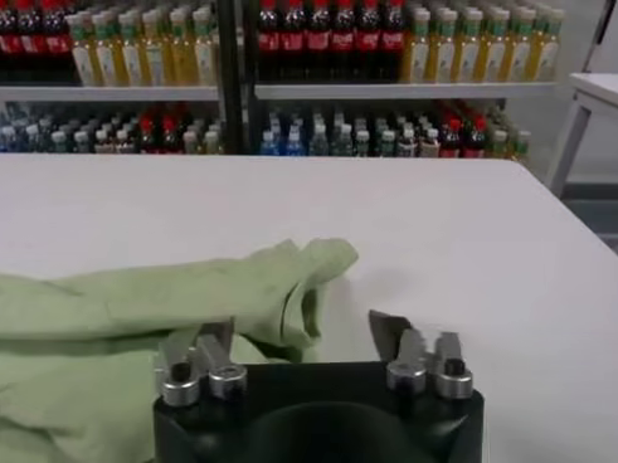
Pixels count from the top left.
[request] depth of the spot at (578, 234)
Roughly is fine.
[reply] Somewhere near 17 inches.
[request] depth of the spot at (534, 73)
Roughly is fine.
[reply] Somewhere near 49 inches.
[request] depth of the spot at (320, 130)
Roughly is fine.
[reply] Somewhere near 52 inches.
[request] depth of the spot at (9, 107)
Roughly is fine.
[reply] Somewhere near 60 inches.
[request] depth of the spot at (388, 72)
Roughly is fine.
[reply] Somewhere near 50 inches.
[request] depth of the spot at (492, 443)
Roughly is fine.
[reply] Somewhere near 9 inches.
